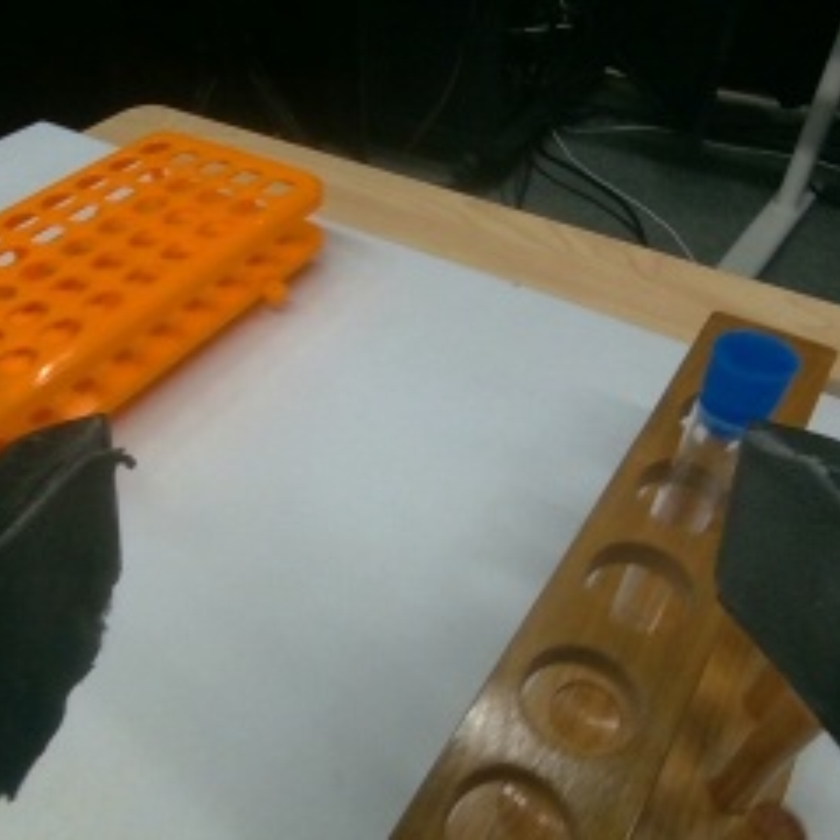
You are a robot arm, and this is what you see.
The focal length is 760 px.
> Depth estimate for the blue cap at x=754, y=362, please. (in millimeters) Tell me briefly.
153 mm or so.
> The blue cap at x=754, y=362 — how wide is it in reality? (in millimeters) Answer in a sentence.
It measures about 15 mm.
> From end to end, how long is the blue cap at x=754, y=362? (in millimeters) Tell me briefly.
21 mm, roughly.
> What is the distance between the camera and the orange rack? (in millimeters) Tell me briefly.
Maybe 318 mm.
